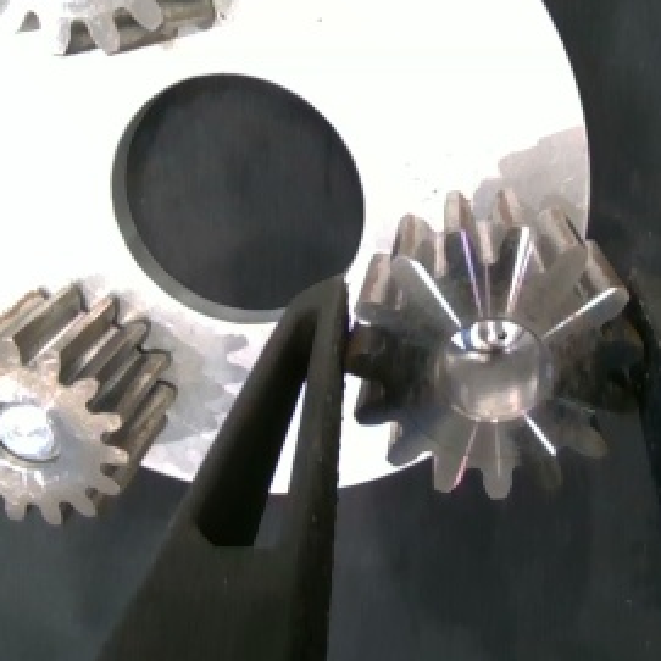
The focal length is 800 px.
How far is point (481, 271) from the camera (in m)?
0.106
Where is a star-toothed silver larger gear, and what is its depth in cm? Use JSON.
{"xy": [489, 301], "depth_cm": 10.6}
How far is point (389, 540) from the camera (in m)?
0.198
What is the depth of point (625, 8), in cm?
14.3
